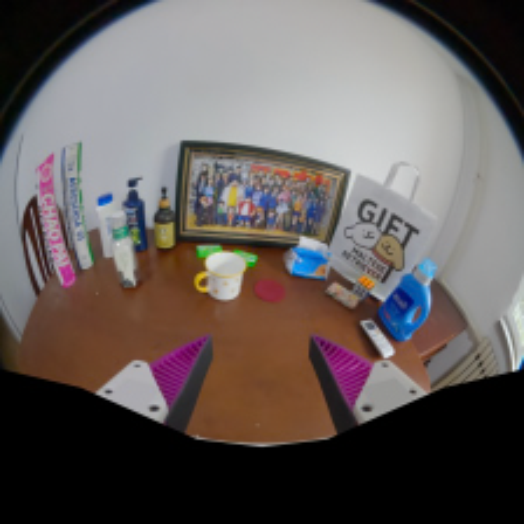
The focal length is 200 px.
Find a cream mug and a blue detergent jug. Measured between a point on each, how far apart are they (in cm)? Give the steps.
Cream mug: at (221, 284), depth ≈ 45.8 cm
Blue detergent jug: at (412, 293), depth ≈ 42.8 cm
Offset in the image plane ≈ 49.4 cm
Depth offset = 45.8 - 42.8 = 3.0 cm
Straight-line distance = sqrt(offset in the image plane^2 + depth offset^2) = sqrt(49.4^2 + 3.0^2) = 49.5 cm
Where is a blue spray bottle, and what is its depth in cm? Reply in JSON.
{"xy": [134, 209], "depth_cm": 49.0}
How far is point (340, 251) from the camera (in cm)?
67.1
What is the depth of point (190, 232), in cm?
66.4
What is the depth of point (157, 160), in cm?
57.3
